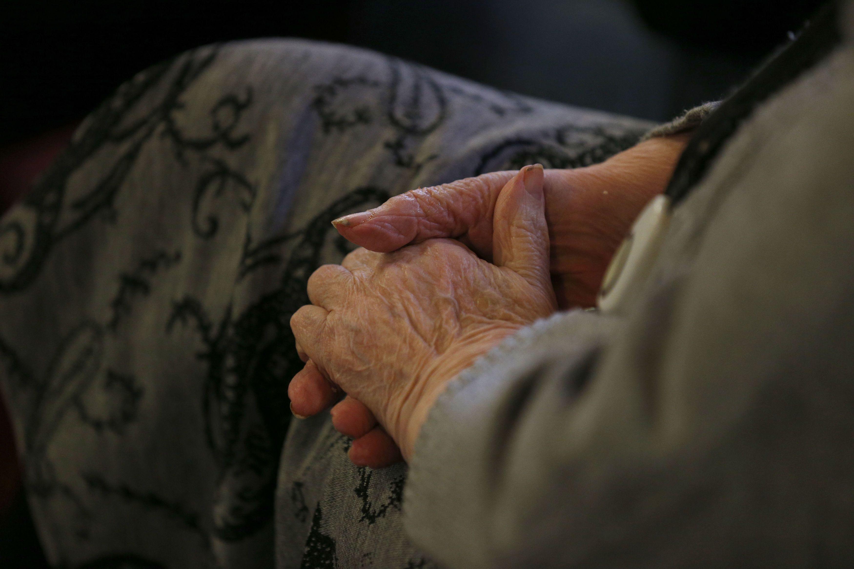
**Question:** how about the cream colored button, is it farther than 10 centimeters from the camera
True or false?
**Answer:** true

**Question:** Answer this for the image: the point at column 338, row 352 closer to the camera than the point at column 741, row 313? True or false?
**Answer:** false

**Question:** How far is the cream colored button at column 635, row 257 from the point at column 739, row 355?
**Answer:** 6.6 centimeters

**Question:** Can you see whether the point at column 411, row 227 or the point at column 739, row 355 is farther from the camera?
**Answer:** the point at column 411, row 227

